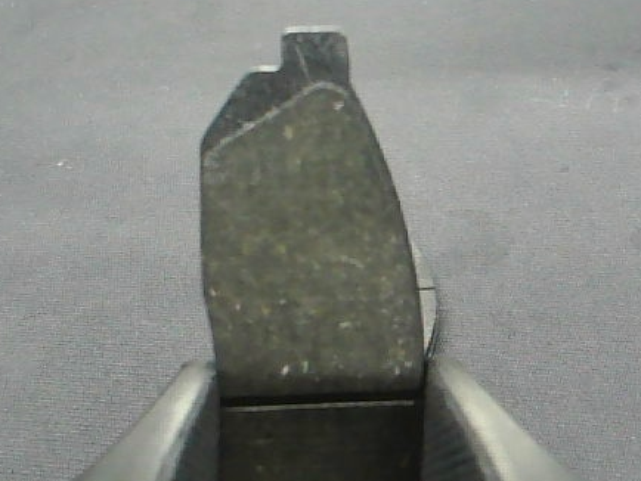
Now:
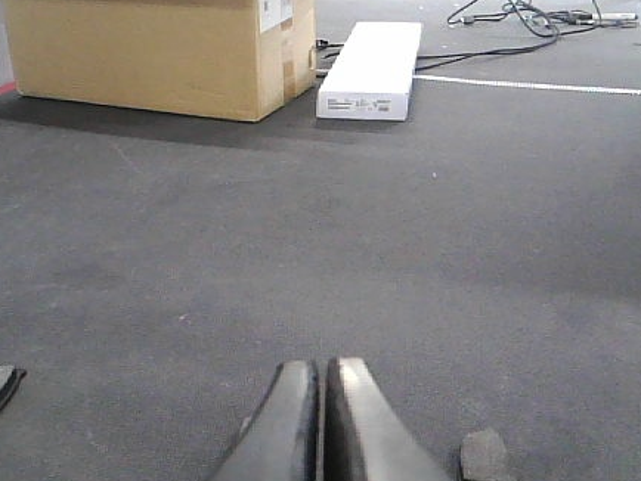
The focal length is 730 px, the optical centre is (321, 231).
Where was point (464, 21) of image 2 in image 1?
out of view
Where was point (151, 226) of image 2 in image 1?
[10, 61]
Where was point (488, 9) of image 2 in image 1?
out of view
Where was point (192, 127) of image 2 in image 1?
out of view
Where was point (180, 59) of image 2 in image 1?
out of view
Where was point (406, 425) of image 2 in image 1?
hidden
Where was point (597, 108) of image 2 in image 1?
out of view
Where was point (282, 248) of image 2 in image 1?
[164, 67]
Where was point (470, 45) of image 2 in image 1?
out of view
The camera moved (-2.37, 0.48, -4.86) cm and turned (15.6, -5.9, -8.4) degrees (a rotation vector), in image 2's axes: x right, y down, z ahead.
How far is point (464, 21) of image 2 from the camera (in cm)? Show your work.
In image 1: out of view, so can't triangulate
Depth by eye ≈ 187.5 cm
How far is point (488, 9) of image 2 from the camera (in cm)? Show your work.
In image 1: out of view, so can't triangulate
Depth by eye ≈ 203.8 cm
